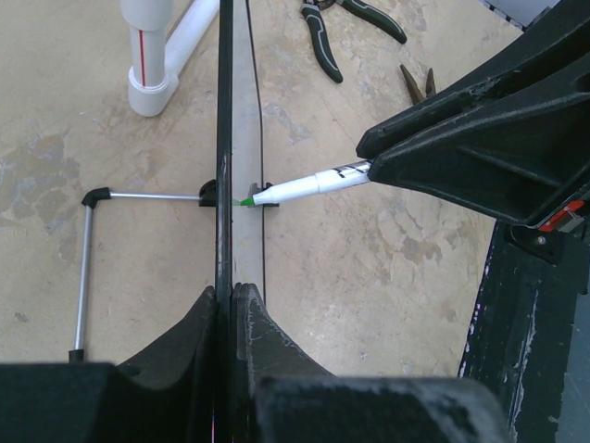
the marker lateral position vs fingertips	right 4.8 cm
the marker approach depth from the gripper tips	5.1 cm
